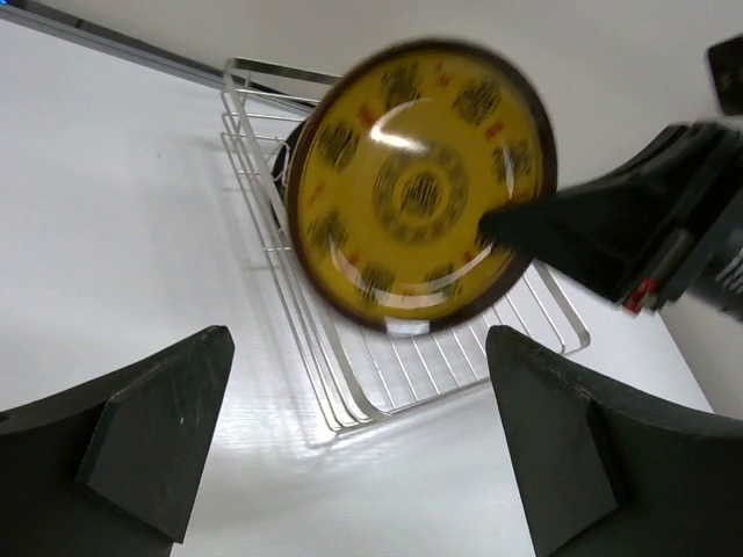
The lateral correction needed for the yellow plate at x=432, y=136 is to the right.
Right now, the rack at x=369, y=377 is 329 mm from the gripper tips.
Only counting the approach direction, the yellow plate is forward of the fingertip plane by 145 mm.
